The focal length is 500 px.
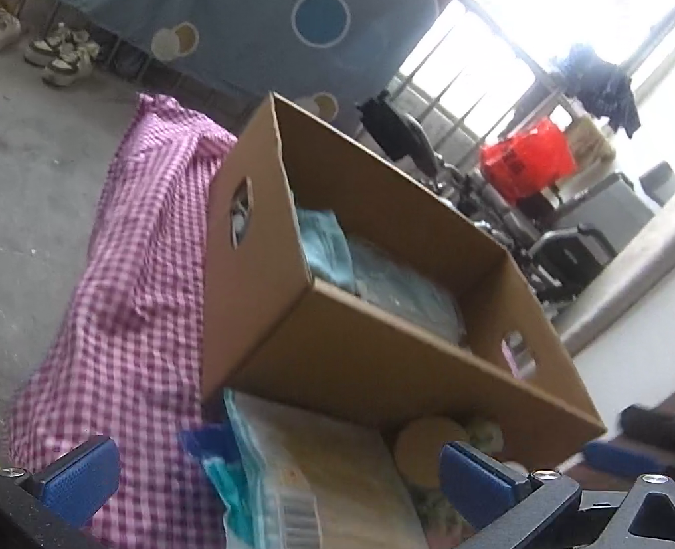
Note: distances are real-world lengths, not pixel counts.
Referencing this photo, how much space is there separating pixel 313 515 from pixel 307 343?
0.088 meters

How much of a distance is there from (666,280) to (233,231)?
120.1 centimetres

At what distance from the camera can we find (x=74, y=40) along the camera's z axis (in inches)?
55.83

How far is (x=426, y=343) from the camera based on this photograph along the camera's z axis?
269 mm

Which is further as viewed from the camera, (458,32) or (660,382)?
(458,32)

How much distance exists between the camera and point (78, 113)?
4.288 feet

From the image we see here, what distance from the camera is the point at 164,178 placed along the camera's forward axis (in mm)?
383

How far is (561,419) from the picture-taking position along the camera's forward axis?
1.196 ft

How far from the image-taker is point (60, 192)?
102.5 centimetres

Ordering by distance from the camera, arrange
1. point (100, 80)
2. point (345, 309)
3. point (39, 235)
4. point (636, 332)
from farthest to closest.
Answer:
point (100, 80), point (636, 332), point (39, 235), point (345, 309)

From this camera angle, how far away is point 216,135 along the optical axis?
1.631 feet

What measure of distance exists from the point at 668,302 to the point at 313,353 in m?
1.178

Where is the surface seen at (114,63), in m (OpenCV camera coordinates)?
(-0.800, -0.810, 1.609)

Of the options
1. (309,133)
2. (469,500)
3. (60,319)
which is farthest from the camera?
(60,319)

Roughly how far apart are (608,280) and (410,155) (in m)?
0.698

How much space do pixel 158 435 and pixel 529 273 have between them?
138.1 centimetres

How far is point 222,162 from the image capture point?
0.509 m

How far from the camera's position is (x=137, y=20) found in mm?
1500

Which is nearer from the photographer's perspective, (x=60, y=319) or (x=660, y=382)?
(x=60, y=319)

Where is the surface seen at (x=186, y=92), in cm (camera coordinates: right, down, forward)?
(-55.8, -70.7, 176.0)

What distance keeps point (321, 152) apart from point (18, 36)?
1.600 m

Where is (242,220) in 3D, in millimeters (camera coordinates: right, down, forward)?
(-65, -38, 343)

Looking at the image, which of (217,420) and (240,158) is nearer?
(217,420)
